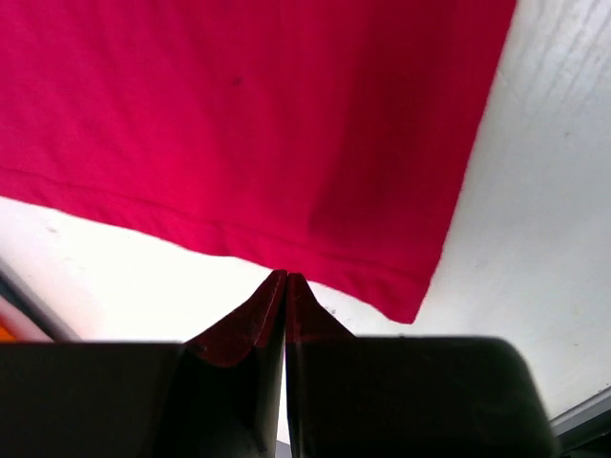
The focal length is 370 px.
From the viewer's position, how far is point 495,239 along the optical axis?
136 millimetres

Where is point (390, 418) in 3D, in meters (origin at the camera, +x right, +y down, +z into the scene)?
(0.007, 0.015, 0.030)

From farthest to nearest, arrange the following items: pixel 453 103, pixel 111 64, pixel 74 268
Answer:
pixel 74 268, pixel 111 64, pixel 453 103

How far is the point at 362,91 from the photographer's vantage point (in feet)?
0.37

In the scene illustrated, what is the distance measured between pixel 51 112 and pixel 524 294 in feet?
0.71

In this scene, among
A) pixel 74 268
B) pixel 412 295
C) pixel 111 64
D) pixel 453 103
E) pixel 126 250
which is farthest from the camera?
pixel 74 268

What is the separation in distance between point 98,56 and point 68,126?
0.04m

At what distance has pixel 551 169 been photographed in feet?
0.37

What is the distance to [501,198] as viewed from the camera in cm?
12.4

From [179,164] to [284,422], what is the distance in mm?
126

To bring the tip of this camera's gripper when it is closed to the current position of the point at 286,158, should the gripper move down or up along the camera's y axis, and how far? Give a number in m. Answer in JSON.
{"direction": "up", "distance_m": 0.045}

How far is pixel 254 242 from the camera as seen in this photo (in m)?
0.18

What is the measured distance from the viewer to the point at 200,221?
17.9cm

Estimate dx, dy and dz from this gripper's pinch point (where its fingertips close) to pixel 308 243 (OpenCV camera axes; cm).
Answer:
(0.9, -1.3, 1.8)

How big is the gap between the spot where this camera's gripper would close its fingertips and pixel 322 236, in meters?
0.03

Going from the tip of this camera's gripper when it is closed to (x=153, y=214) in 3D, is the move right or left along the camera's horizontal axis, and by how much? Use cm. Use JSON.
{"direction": "left", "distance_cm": 6.9}

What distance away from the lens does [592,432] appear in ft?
0.67

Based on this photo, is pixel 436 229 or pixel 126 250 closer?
pixel 436 229

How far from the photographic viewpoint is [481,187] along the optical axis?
124mm

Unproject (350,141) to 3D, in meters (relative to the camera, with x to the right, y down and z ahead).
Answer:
(0.017, -0.032, 0.126)

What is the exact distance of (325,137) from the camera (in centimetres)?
12.8

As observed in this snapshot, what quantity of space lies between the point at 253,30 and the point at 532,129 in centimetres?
8.7

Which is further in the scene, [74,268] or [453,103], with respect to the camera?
[74,268]

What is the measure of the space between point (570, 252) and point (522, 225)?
20 mm

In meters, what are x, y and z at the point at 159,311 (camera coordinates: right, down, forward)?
(-0.105, 0.057, 0.276)

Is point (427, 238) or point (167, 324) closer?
point (427, 238)
